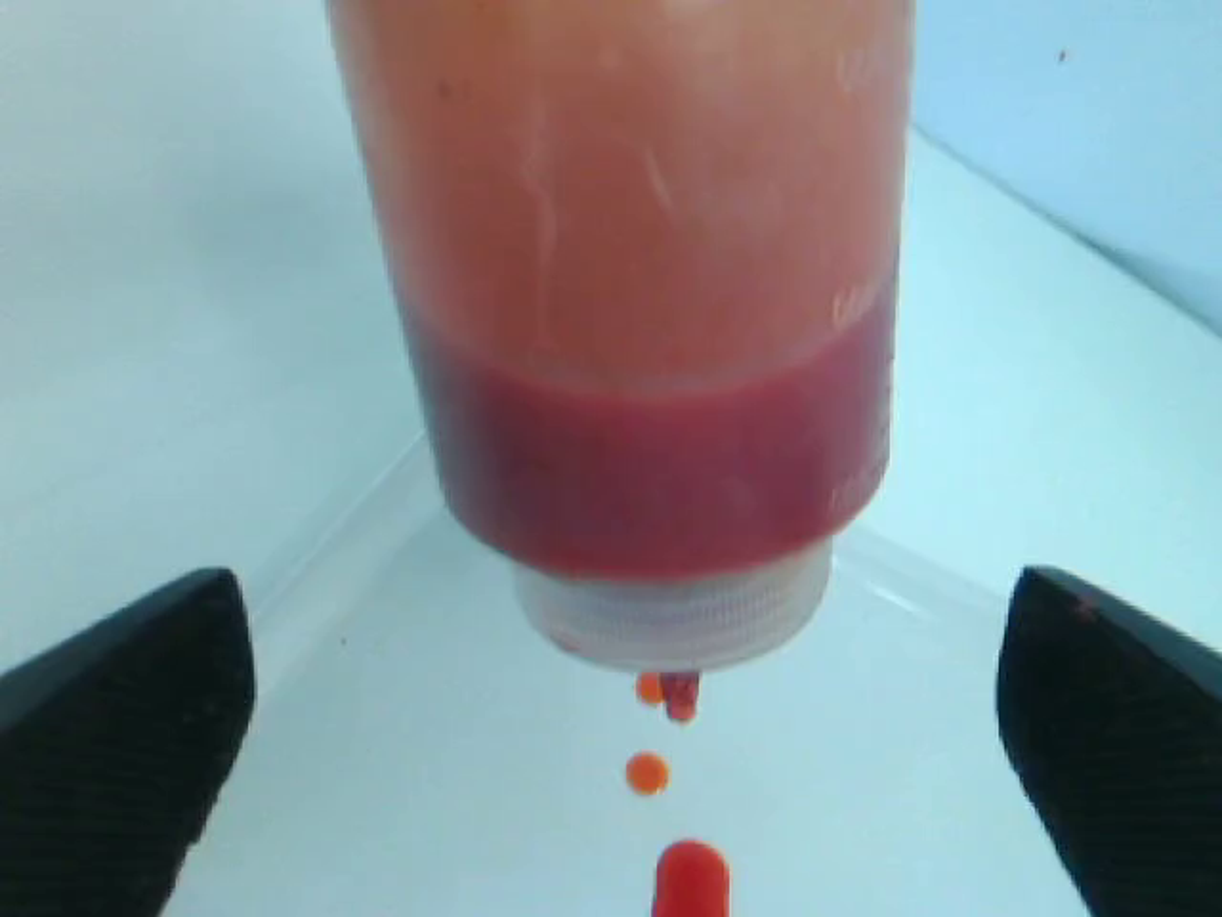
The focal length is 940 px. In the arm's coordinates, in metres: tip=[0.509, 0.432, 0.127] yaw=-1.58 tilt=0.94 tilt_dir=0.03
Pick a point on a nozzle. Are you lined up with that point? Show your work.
Nozzle: at (669, 694)
Spot straight below the gripper: (624, 863)
Gap right in the image ≈ 0.013 m
Gap up in the image ≈ 0.042 m
Image right, in the arm's axes = (cos(yaw), sin(yaw)) = (cos(-1.58), sin(-1.58)) = (-0.009, -1.000)
Image up, in the arm's axes = (-sin(yaw), cos(yaw)) = (1.000, -0.009)
Move = gap right * image right + gap up * image up = 0.013 * (-0.009, -1.000) + 0.042 * (1.000, -0.009) = (0.042, -0.013) m
Goal = tip + move = (0.509, 0.432) + (0.042, -0.013) = (0.551, 0.419) m
Distance to move = sqrt(0.042^2 + (-0.013)^2) = 0.044 m
Lined up (within 0.02 m)? 0.044 >= 0.02, so no
